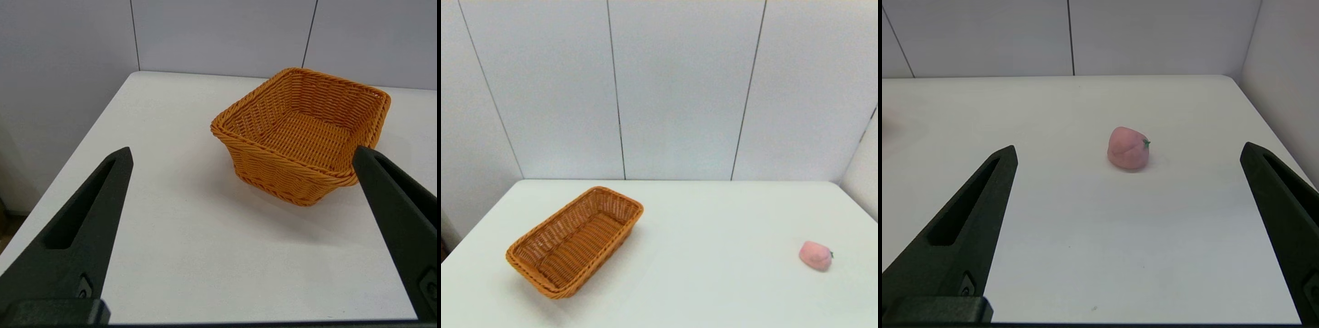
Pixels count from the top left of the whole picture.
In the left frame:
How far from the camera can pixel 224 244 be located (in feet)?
1.122

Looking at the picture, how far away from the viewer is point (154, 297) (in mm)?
289

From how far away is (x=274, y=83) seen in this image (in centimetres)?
51.0

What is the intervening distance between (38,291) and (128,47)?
706mm

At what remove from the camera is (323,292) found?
0.998 feet

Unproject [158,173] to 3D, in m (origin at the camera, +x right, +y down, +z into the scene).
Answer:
(-0.087, 0.014, 0.430)

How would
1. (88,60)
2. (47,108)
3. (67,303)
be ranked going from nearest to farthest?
1. (67,303)
2. (88,60)
3. (47,108)

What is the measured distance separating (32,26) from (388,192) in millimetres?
801

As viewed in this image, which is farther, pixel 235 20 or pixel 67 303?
pixel 235 20

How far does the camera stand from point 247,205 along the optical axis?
1.292ft

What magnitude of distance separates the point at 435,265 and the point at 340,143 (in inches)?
18.86

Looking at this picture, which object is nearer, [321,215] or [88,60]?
[321,215]

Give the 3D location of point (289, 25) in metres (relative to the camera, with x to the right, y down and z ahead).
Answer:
(0.154, -0.302, 0.641)

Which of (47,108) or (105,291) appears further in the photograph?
(47,108)

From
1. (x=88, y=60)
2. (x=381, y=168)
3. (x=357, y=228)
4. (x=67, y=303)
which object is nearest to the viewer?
(x=67, y=303)

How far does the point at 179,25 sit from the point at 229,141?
1.303 ft

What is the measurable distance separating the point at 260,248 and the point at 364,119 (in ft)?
1.032

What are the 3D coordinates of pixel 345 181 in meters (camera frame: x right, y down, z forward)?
(0.143, 0.019, 0.327)

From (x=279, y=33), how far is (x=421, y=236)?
0.656 metres

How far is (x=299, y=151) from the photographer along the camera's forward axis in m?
0.493

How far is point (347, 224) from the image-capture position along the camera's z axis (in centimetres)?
37.9

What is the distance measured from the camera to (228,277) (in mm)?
311

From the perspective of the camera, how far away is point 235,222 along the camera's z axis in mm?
369
